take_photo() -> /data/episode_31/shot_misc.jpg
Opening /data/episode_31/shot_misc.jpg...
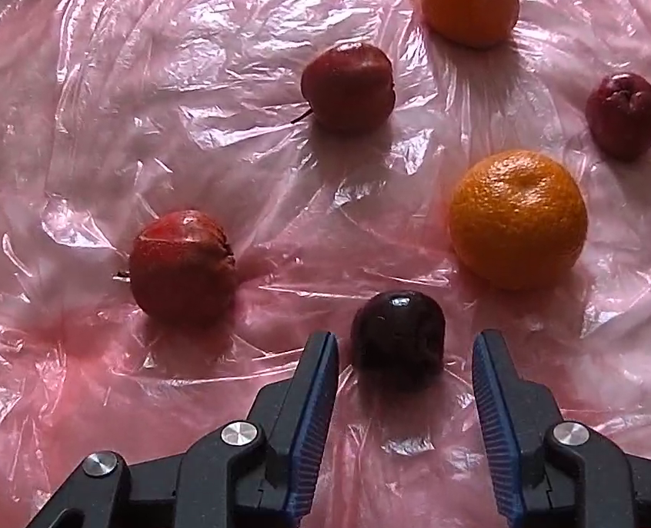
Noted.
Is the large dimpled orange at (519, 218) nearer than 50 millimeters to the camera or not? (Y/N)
N
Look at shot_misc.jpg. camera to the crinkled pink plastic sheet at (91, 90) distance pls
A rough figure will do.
roughly 174 millimeters
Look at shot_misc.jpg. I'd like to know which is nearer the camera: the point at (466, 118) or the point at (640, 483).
the point at (640, 483)
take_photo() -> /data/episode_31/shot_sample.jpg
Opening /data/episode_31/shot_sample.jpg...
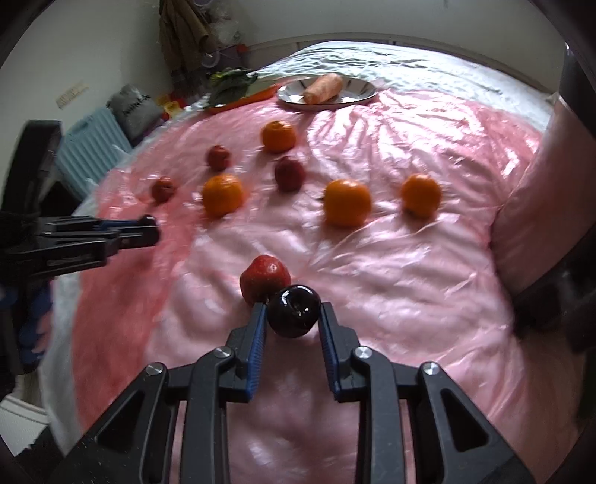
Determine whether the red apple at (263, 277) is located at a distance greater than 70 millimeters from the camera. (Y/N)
Y
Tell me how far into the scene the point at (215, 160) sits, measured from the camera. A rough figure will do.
roughly 254 millimeters
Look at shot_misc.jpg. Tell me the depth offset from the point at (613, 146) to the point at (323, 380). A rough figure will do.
roughly -57 millimeters
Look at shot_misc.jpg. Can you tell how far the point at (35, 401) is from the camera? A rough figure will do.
roughly 125 millimeters
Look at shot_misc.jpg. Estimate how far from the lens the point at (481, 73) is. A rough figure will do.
roughly 176 millimeters
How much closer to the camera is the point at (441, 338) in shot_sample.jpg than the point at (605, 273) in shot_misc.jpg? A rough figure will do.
26 millimeters
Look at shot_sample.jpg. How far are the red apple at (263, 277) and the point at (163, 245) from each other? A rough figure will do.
roughly 131 millimeters
